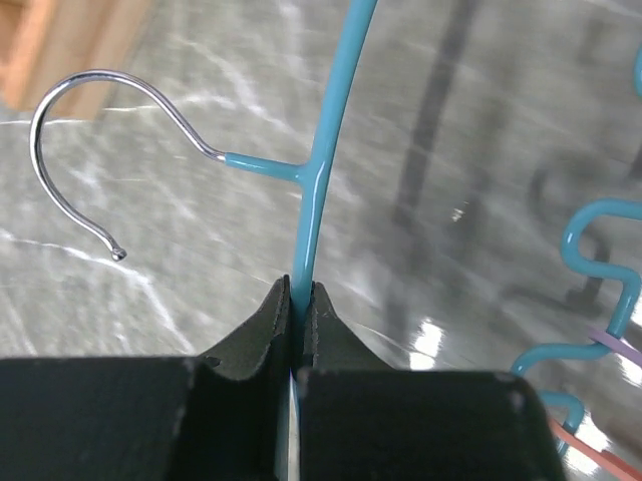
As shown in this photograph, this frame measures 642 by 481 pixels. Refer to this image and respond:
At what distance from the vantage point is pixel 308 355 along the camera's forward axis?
8.2 cm

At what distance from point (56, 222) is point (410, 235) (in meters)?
0.287

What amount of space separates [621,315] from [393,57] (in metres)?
0.133

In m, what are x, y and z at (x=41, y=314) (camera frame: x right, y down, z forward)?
(-0.246, 0.063, 0.344)

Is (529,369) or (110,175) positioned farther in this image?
(110,175)

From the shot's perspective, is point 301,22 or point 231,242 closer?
point 301,22

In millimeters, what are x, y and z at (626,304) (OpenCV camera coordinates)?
(108, 22, 137)

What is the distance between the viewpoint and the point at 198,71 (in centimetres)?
22.0

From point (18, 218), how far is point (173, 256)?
0.638 feet

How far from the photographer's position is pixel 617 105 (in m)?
0.133

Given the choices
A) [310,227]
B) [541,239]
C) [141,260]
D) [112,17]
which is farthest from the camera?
[141,260]

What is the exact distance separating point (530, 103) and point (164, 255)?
0.219 m

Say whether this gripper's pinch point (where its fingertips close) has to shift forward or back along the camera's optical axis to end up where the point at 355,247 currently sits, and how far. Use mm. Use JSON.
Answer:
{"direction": "forward", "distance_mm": 39}

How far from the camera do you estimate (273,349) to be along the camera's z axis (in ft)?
0.275

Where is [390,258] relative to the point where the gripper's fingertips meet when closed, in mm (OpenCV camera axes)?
(39, -11, 31)

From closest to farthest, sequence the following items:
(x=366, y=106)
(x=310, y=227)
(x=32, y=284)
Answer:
(x=310, y=227)
(x=366, y=106)
(x=32, y=284)

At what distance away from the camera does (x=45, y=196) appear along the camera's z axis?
1.034 feet

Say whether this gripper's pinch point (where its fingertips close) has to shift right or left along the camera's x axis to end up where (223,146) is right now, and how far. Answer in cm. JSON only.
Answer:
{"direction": "left", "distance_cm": 4.8}

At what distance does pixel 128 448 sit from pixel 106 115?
286 mm

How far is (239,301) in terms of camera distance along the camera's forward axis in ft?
0.752

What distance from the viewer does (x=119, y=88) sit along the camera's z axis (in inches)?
9.98

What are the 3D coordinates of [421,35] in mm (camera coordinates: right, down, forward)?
(42, -86, 160)

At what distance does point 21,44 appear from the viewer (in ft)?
0.683

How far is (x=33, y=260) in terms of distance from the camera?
1.109 feet

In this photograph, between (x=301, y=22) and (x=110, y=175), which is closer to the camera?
(x=301, y=22)

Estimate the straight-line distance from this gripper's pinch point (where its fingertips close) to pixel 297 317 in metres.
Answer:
0.040

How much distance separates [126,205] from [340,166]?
0.163 meters
